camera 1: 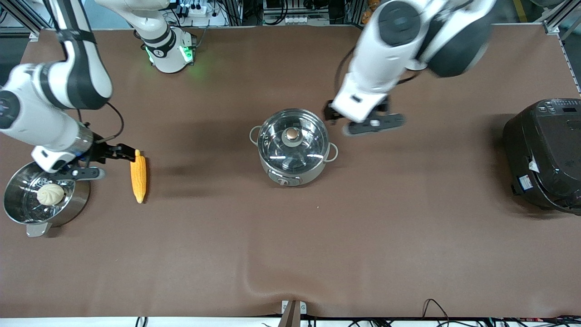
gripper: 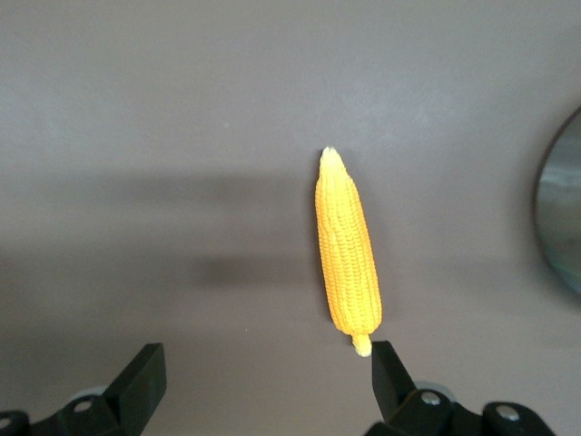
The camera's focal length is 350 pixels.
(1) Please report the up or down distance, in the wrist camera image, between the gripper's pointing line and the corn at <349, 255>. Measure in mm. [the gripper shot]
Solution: up: 10 mm
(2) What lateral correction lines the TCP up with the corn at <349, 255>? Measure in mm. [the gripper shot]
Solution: right: 63 mm
